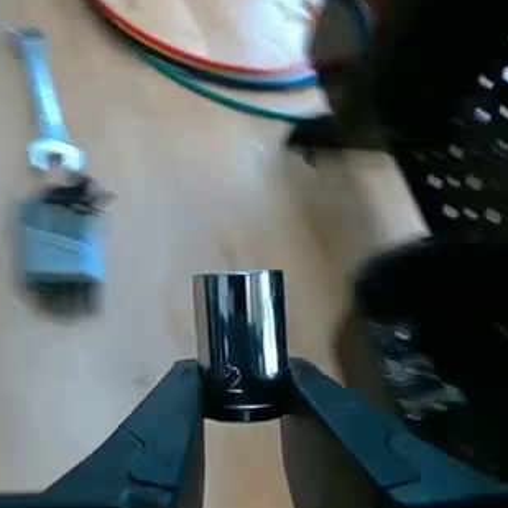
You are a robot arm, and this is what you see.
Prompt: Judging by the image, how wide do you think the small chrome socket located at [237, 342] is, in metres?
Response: approx. 0.016m

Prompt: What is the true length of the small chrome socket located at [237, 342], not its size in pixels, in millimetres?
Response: approx. 27mm

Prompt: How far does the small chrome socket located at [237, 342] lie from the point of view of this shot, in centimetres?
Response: approx. 9.7cm

